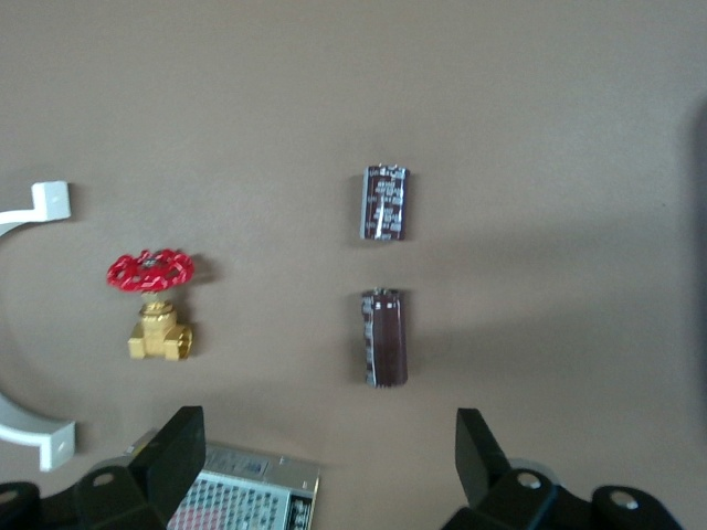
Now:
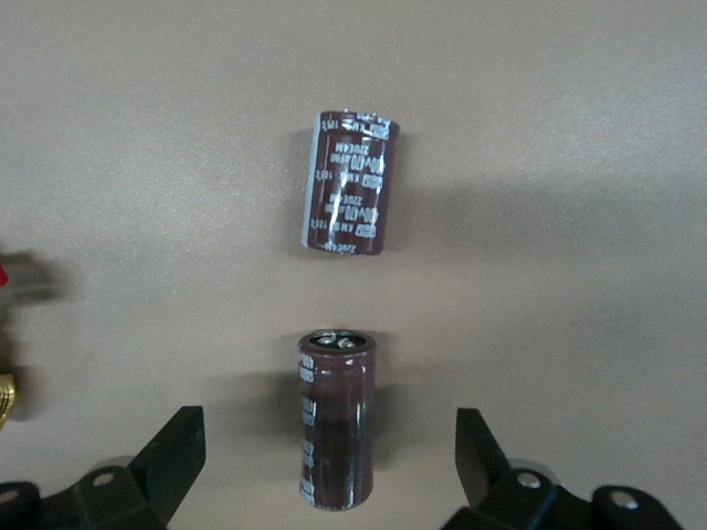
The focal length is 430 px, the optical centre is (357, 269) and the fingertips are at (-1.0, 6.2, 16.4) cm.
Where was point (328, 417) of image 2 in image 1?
[379, 331]
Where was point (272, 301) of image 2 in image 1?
[342, 274]
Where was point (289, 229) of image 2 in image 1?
[351, 230]
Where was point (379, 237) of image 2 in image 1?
[403, 231]
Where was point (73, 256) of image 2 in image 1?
[225, 255]
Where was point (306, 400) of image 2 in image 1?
[367, 323]
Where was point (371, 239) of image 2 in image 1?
[399, 231]
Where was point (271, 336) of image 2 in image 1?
[342, 294]
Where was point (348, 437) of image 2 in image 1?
[391, 342]
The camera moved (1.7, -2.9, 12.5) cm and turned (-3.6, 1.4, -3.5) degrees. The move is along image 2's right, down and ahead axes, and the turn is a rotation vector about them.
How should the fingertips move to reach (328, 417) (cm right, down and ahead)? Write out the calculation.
In image 1: (379, 331)
Lens distortion: small
Without the rotation = (379, 331) rotated by (3.6, -1.4, 3.5) degrees = (365, 305)
Shift in y = 305 − 417 = -112 px
Pixels from centre = 305 − 269 = 36 px
Depth = (focal length × move down − pixels from centre × move ahead) ÷ shift = (430 × (-2.9) − 36 × 12.5) ÷ (-112) = (-1247 − 450) ÷ (-112) = -1697 ÷ (-112) = 15.2 cm
Right of the camera = (x − centre x) × depth ÷ focal length = (328 − 357) × 15.2 ÷ 430 = -1.0 cm
Down from the camera = (y − centre y) × depth ÷ focal length = (417 − 269) × 15.2 ÷ 430 = 5.2 cm
From the fingertips = (right, down, depth) − fingertips = (-1.0, 5.2, 15.2) − (-1.0, 6.2, 16.4) = (0.0, -1.0, -1.2) cm
Would the fingertips close on that exact spot? maybe
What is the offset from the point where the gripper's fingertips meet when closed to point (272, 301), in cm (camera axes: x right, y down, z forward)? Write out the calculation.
In image 1: (342, 274)
Lens distortion: small
Without the rotation = (342, 274) rotated by (3.6, -1.4, 3.5) degrees = (332, 246)
Shift in x = 332 − 272 = 60 px
Pixels from centre = 332 − 357 = -25 px
Depth = (focal length × move right − pixels from centre × move ahead) ÷ shift = (430 × 1.7 − (-25) × 12.5) ÷ 60 = (731 − (-312.5)) ÷ 60 = 1043.5 ÷ 60 = 17.4 cm
Right of the camera = (x − centre x) × depth ÷ focal length = (272 − 357) × 17.4 ÷ 430 = -3.4 cm
Down from the camera = (y − centre y) × depth ÷ focal length = (301 − 269) × 17.4 ÷ 430 = 1.3 cm
From the fingertips = (right, down, depth) − fingertips = (-3.4, 1.3, 17.4) − (-1.0, 6.2, 16.4) = (-2.4, -4.9, 1.0) cm
Would the fingertips close on that exact spot? no
